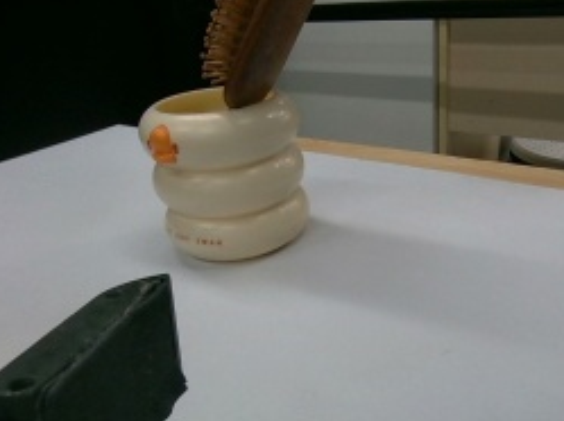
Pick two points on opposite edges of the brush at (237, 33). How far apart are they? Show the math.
True span ≈ 4.4 cm
Endpoints: (211, 21), (285, 55)
Apparent span = √((285 - 211)² + (55 - 21)²) = 81 px
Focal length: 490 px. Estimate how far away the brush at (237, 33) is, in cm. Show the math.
Depth = focal length × true span / apparent span = 490 × 4.4 / 81 = 26.6 cm
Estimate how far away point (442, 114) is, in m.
1.517
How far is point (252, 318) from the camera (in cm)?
27.8
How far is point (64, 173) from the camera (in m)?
0.526
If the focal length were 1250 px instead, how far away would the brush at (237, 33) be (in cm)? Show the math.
Depth = focal length × true span / apparent span = 1250 × 4.4 / 81 = 67.9 cm
